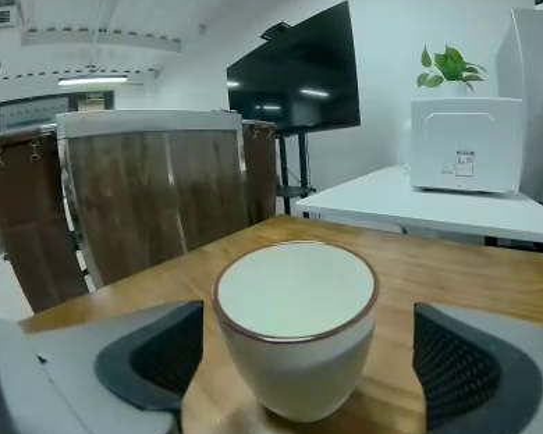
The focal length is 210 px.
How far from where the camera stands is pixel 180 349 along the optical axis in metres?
0.071

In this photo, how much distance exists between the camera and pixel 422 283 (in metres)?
0.195

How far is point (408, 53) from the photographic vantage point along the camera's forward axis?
101.1 centimetres

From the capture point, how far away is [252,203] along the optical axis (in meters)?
1.122

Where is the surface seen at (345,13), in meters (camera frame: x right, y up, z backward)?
(0.344, 1.052, -0.763)

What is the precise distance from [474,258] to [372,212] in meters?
0.211

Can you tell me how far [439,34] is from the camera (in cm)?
82.0

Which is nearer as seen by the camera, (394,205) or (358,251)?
(358,251)

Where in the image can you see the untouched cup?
[294, 312]

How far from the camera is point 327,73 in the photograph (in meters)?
0.963

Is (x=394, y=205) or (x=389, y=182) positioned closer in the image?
(x=394, y=205)

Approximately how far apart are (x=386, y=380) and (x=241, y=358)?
108 millimetres

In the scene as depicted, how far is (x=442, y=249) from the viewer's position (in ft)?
0.813

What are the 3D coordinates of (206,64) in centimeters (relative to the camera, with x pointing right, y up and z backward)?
(-94.3, 204.7, -246.2)

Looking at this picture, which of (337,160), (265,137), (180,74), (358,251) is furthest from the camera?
(180,74)

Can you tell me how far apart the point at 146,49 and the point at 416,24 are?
3558mm

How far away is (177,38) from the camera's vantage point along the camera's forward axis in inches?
103.67

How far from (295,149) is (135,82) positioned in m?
4.210
